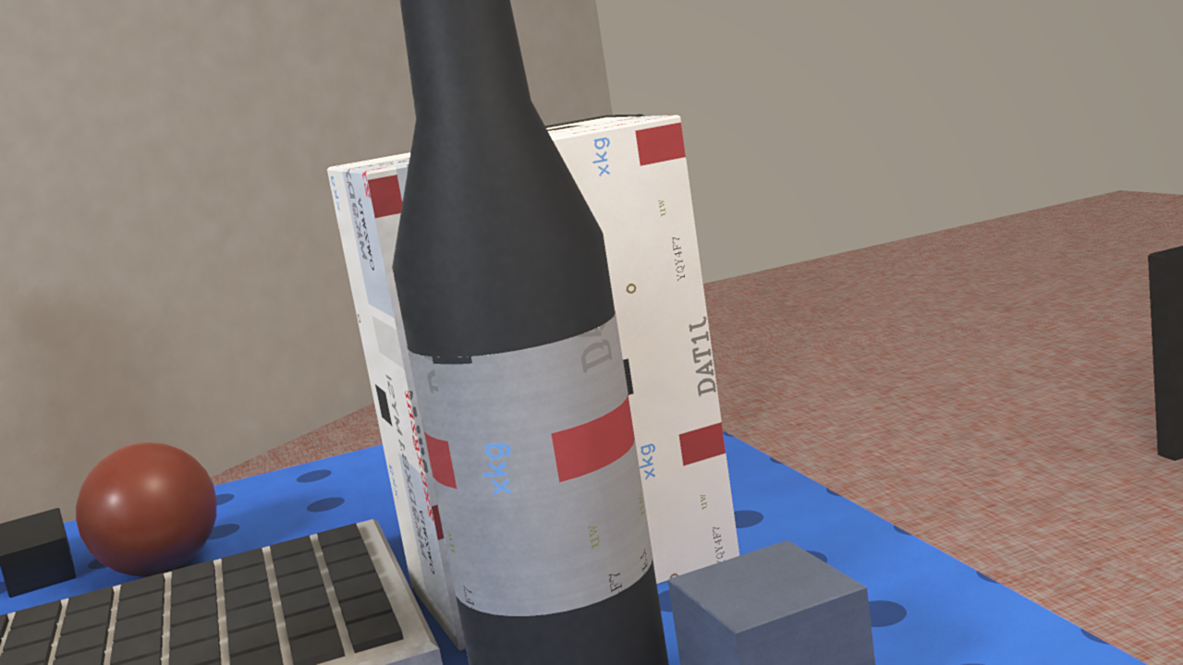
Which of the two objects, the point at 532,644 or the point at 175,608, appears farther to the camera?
the point at 175,608

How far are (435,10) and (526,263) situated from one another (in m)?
0.069

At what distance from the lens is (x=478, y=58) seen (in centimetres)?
31.0

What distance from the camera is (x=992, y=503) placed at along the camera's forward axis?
2.541m

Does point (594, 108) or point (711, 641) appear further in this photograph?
point (594, 108)

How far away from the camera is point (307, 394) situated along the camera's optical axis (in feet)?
12.835

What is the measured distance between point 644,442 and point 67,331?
10.321 feet

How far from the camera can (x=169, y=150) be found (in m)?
3.479

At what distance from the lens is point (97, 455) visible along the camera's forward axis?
3290 millimetres

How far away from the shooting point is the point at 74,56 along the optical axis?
10.603 ft

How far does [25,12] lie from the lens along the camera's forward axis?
122.75 inches

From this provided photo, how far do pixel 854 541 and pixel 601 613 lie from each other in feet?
0.464

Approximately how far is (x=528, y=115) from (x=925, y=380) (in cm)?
328.7

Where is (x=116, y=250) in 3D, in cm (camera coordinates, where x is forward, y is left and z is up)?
(333.8, 132.8, 22.9)

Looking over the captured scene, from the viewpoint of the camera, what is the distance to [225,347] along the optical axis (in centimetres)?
364.2

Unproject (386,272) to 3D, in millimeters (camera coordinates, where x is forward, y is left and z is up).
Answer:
(371, 64, 19)
